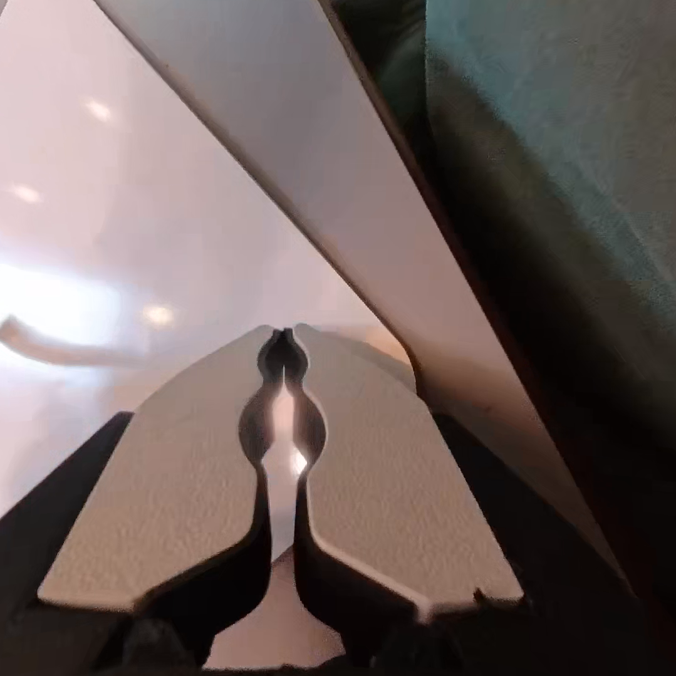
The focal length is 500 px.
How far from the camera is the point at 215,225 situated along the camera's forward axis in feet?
0.564

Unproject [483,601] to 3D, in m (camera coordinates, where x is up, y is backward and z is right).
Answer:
(-0.034, -0.065, 0.018)

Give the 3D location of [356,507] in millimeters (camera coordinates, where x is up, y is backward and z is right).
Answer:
(-26, -76, 2)

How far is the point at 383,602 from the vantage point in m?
0.065

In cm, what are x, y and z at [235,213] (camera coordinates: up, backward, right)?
(4.1, -16.9, -3.6)

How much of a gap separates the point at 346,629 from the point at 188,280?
13.2cm

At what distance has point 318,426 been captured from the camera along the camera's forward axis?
0.311 ft

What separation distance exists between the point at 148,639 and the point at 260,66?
172 millimetres

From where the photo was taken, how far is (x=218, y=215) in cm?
17.2

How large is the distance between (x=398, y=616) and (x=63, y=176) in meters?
0.233

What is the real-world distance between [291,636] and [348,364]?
0.083 meters

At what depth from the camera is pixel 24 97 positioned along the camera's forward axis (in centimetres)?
24.8

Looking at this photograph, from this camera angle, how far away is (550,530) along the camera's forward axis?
2.98 inches

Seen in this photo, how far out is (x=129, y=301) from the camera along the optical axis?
0.187 m

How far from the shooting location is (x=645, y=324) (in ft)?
0.332

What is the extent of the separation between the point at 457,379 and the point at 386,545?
0.063 meters

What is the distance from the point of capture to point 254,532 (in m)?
0.070
